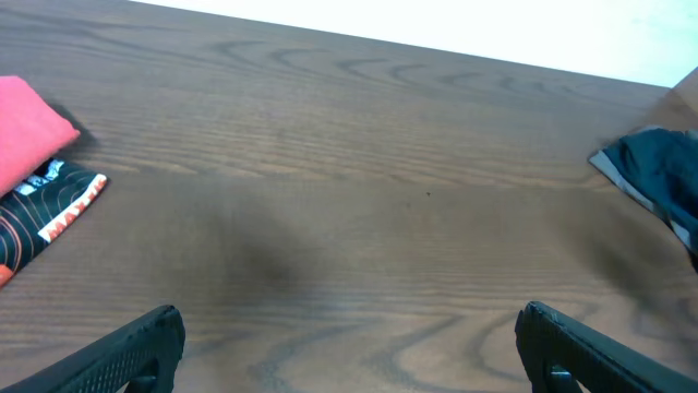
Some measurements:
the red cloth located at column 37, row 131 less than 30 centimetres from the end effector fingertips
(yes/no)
No

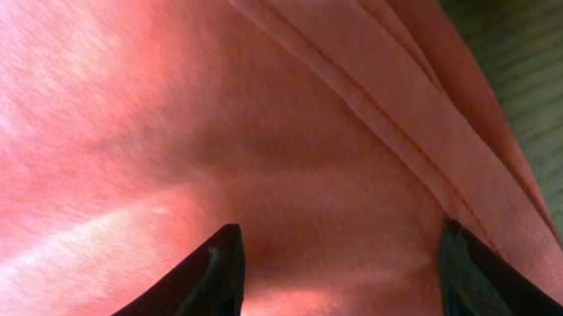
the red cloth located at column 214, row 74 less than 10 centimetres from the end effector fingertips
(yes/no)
Yes

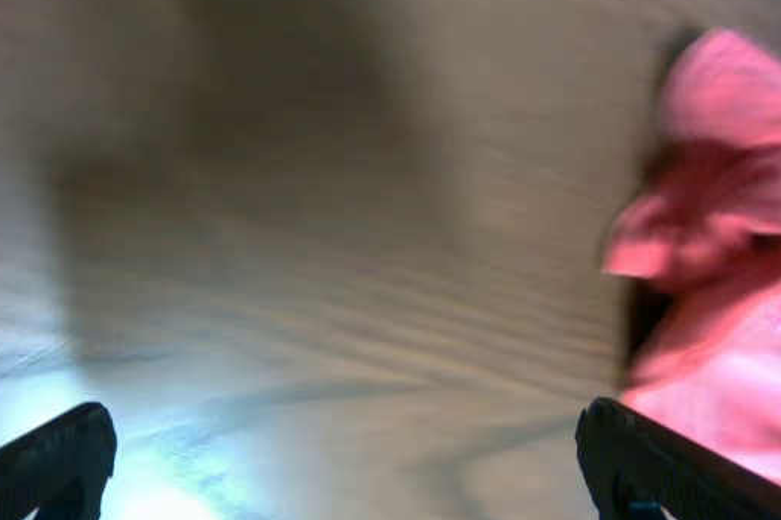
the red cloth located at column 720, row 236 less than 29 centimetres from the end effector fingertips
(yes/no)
Yes

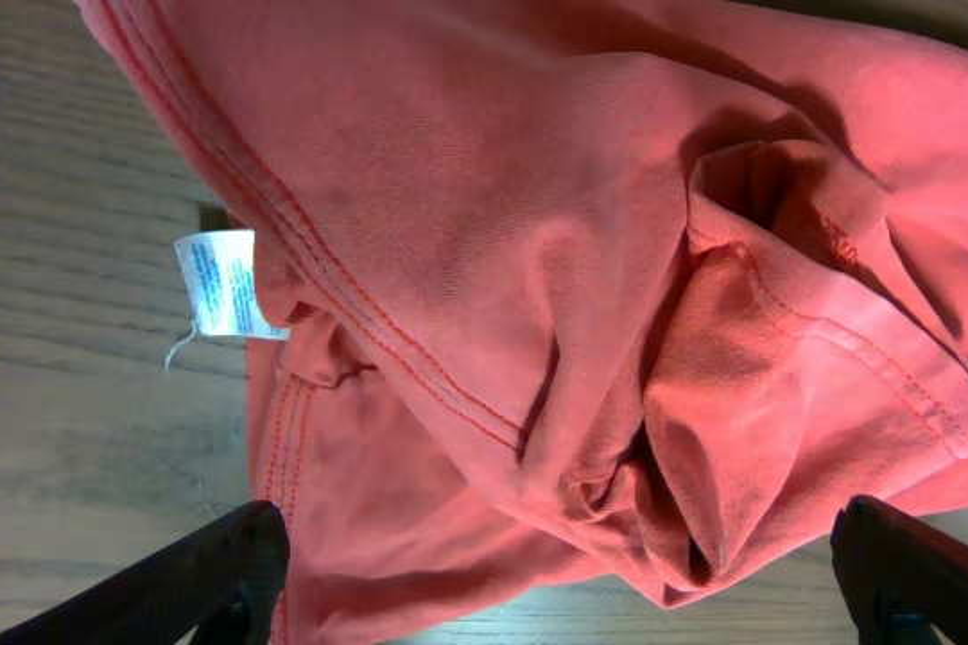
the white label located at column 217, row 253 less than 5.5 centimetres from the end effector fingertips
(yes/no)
No

